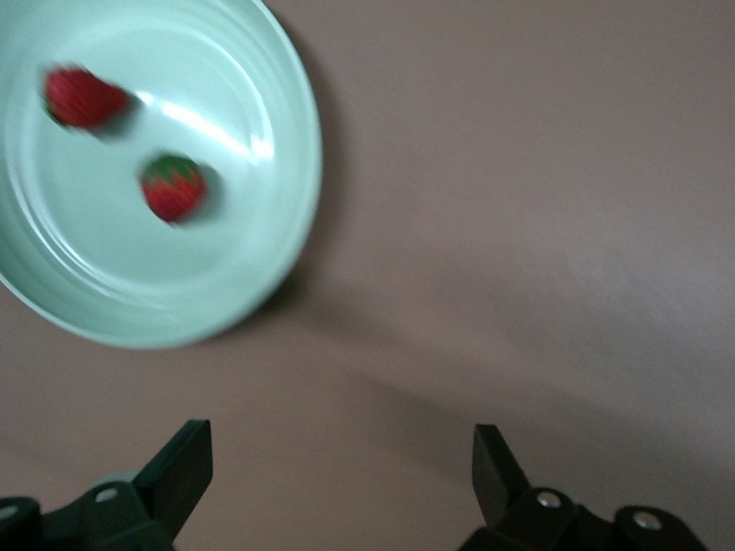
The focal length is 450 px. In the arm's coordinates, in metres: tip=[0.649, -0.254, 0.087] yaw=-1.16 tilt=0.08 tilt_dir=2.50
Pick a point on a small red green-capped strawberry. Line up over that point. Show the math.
Small red green-capped strawberry: pixel (172, 183)
Spot straight below the gripper: (364, 369)
Error right in the image ≈ -0.089 m
Error up in the image ≈ 0.104 m
Image right, in the arm's axes = (cos(yaw), sin(yaw)) = (cos(-1.16), sin(-1.16)) = (0.399, -0.917)
Image up, in the arm's axes = (-sin(yaw), cos(yaw)) = (0.917, 0.399)
Move = error right × image right + error up × image up = -0.089 × (0.399, -0.917) + 0.104 × (0.917, 0.399) = (0.060, 0.123) m
New position = tip + move = (0.649, -0.254) + (0.060, 0.123) = (0.709, -0.131) m
Distance to move = √(0.060² + 0.123²) = 0.137 m
Lined up already (within 0.02 m)? 0.137 ≥ 0.02, so no
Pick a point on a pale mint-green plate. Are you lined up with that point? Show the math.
Pale mint-green plate: pixel (213, 69)
Spot straight below the gripper: (364, 369)
Error right in the image ≈ -0.075 m
Error up in the image ≈ 0.164 m
Image right, in the arm's axes = (cos(yaw), sin(yaw)) = (cos(-1.16), sin(-1.16)) = (0.399, -0.917)
Image up, in the arm's axes = (-sin(yaw), cos(yaw)) = (0.917, 0.399)
Move = error right × image right + error up × image up = -0.075 × (0.399, -0.917) + 0.164 × (0.917, 0.399) = (0.120, 0.134) m
New position = tip + move = (0.649, -0.254) + (0.120, 0.134) = (0.769, -0.120) m
Distance to move = √(0.120² + 0.134²) = 0.180 m
Lined up (within 0.02 m)? 0.180 ≥ 0.02, so no
